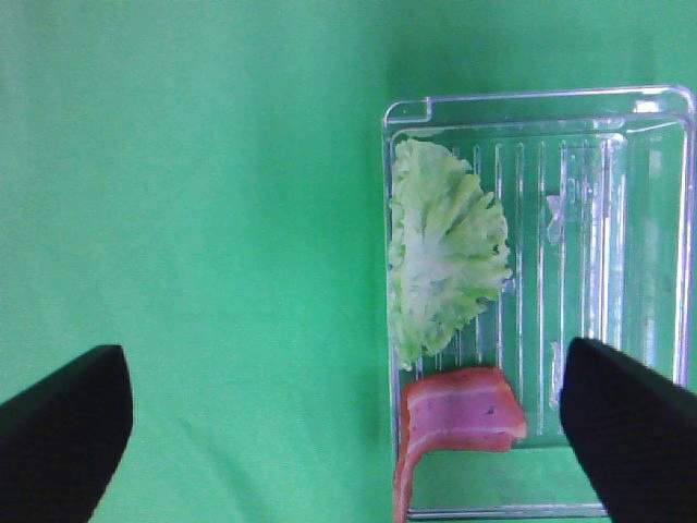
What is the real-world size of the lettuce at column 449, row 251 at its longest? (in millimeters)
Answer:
102 mm
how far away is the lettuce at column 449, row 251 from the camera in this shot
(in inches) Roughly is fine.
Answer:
11 in
